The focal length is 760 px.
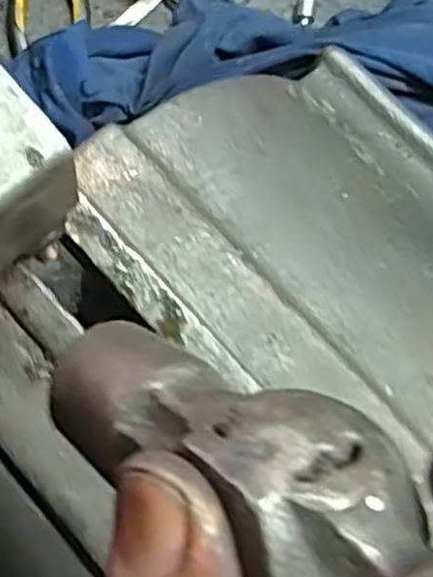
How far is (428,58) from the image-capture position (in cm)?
41.5

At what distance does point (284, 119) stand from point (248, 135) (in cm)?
2.9

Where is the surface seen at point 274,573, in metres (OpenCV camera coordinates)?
(0.007, 0.039, 0.118)

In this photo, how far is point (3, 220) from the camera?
215mm

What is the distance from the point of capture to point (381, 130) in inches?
15.79

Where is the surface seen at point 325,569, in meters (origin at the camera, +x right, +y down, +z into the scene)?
(0.015, 0.039, 0.119)

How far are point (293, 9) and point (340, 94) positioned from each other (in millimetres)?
241

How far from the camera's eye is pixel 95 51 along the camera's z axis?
1.747 feet

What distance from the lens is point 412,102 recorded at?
0.428 meters

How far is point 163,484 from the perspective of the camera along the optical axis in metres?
0.120

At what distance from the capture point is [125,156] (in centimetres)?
29.3

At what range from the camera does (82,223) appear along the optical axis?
0.281m

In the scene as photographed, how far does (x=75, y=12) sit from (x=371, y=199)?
0.347m

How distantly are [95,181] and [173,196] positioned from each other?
31 millimetres

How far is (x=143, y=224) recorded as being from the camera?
0.946ft

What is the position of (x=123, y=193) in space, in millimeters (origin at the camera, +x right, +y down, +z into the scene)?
(-36, -37, 289)
